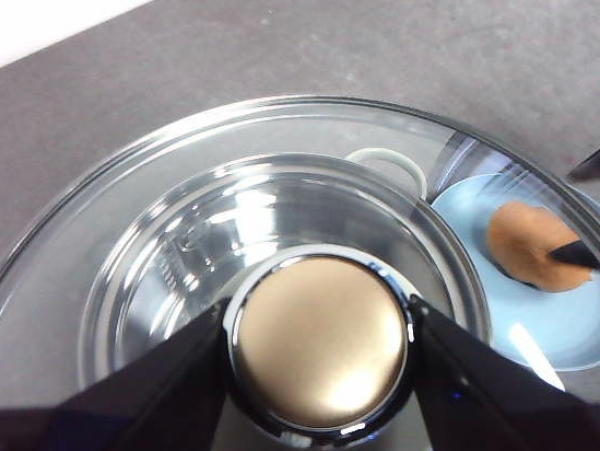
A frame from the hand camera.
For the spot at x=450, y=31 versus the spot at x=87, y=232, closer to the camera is the spot at x=87, y=232.
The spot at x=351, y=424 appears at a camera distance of 3.8 inches.
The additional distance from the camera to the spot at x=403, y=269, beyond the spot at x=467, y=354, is 3.8 inches.
